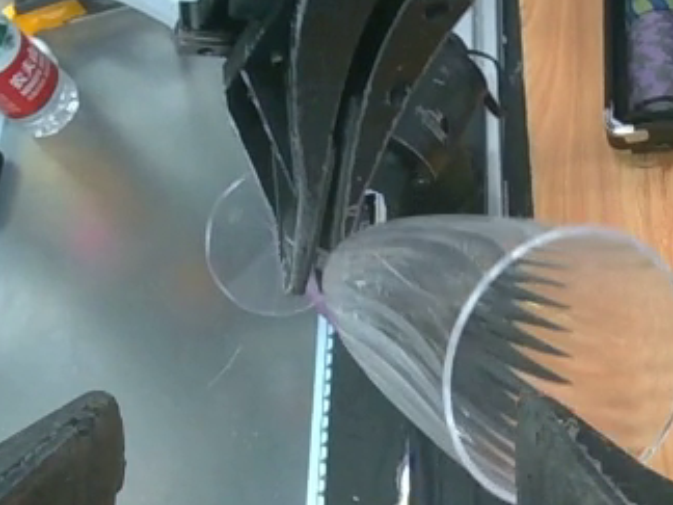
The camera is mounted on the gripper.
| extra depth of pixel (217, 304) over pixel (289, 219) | 0.349 meters |
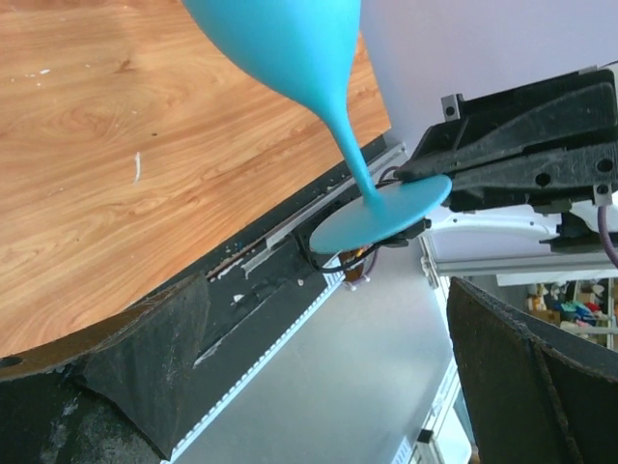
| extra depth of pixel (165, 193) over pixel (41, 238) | 0.091 meters |
